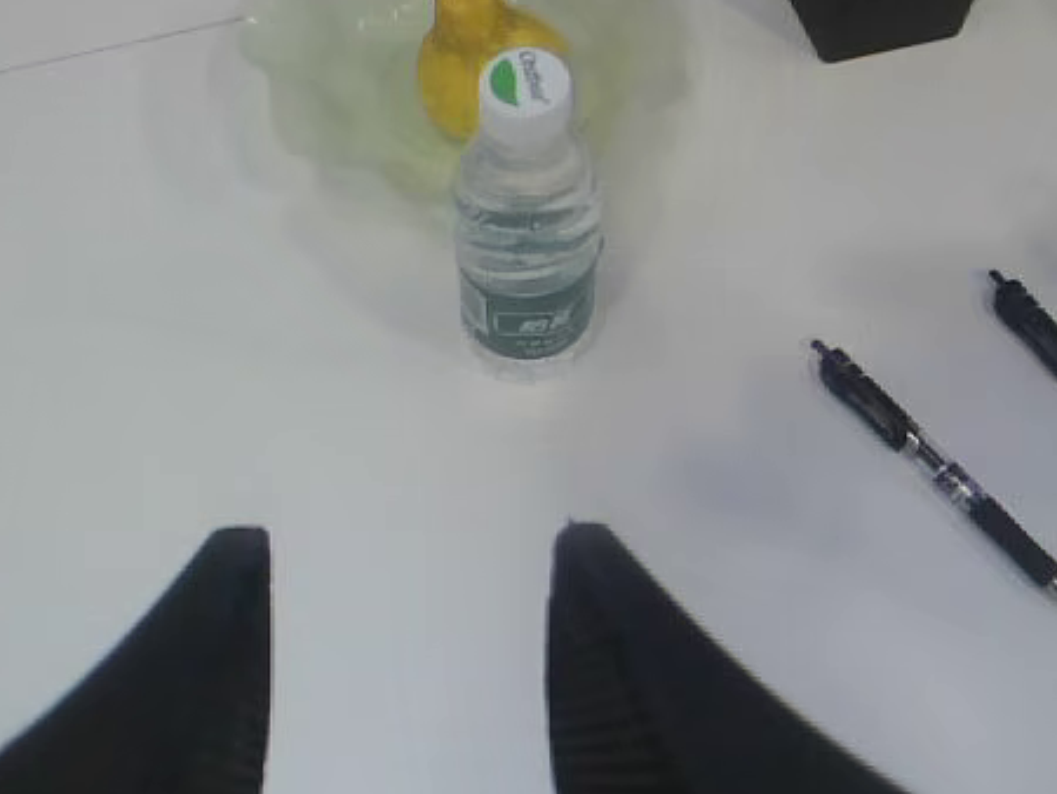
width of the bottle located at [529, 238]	0.05 meters.
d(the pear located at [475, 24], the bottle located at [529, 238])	0.15 meters.
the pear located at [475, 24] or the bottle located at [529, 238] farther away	The pear.
